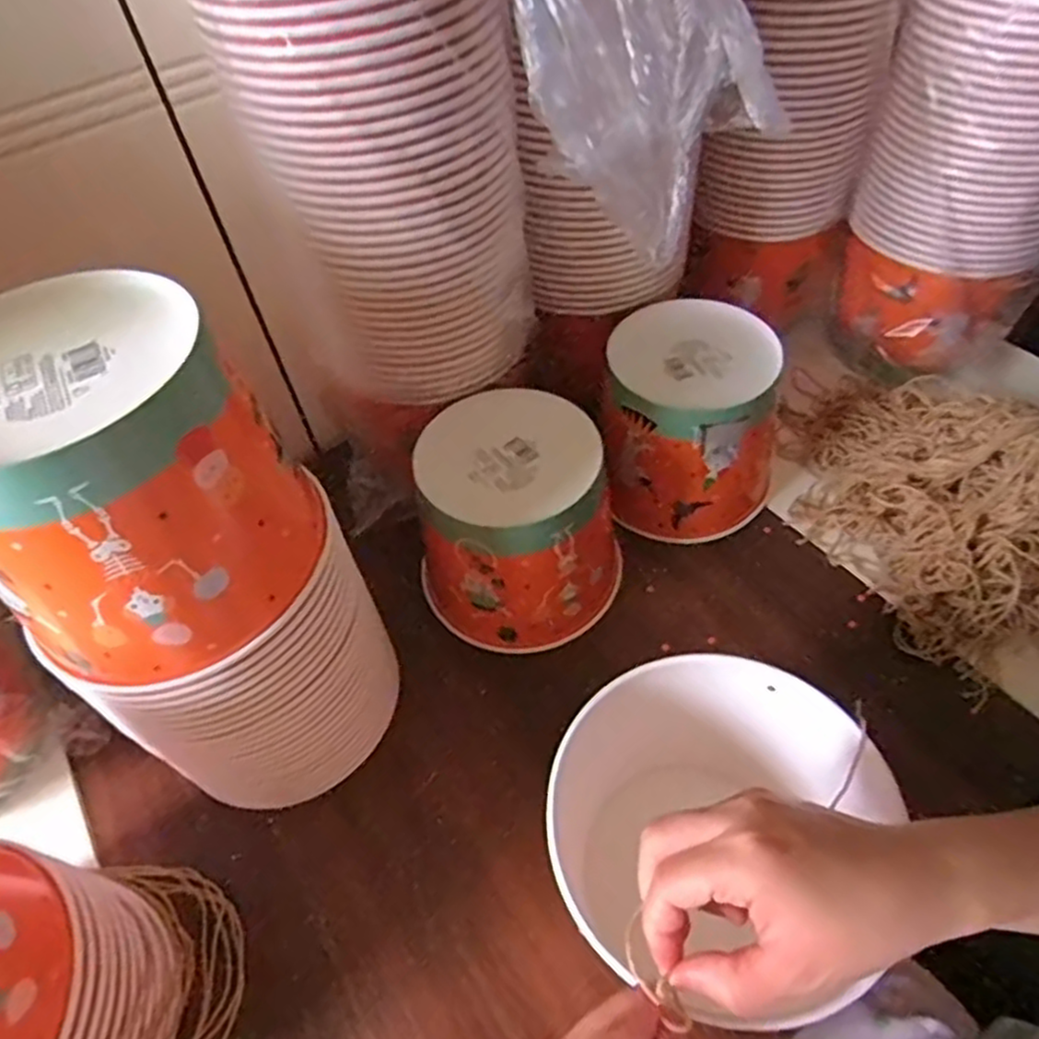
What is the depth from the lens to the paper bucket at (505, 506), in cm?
52.4
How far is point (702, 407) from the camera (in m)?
0.508
